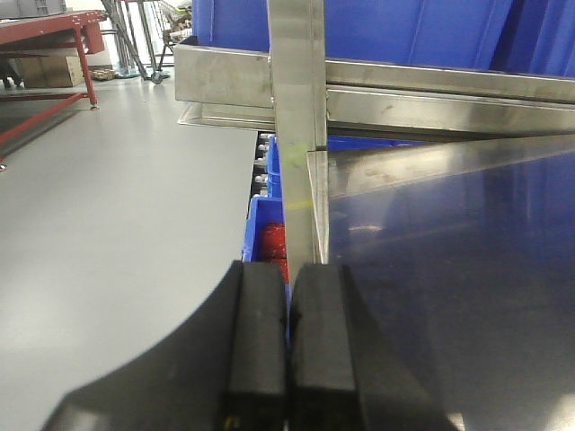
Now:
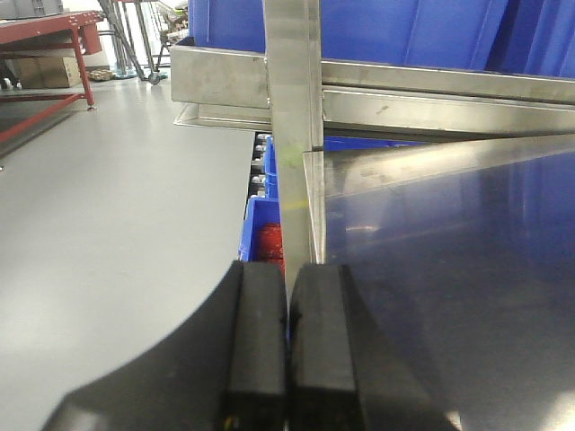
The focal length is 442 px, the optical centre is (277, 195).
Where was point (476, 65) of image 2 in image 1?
[480, 64]
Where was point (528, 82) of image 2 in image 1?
[533, 81]
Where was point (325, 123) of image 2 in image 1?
[329, 122]
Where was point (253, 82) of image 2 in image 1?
[257, 81]
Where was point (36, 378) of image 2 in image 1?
[38, 377]
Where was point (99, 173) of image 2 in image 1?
[101, 173]
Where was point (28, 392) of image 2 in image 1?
[30, 391]
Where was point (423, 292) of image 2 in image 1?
[428, 292]
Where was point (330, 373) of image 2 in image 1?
on the gripper
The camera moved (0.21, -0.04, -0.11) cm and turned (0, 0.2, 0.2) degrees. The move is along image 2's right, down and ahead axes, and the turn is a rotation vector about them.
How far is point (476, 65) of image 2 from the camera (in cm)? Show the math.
In image 1: (480, 64)
Lens distortion: small
Without the rotation = (480, 64) rotated by (0, -0.2, -0.2) degrees = (478, 64)
Parallax in x = 478 - 476 = 2 px, too small to triangulate
Estimated depth ≈ 67.8 cm
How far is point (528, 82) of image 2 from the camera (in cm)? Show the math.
In image 1: (533, 81)
Lens distortion: small
Without the rotation = (533, 81) rotated by (0, -0.2, -0.2) degrees = (531, 80)
Parallax in x = 531 - 528 = 3 px, too small to triangulate
Estimated depth ≈ 57.9 cm
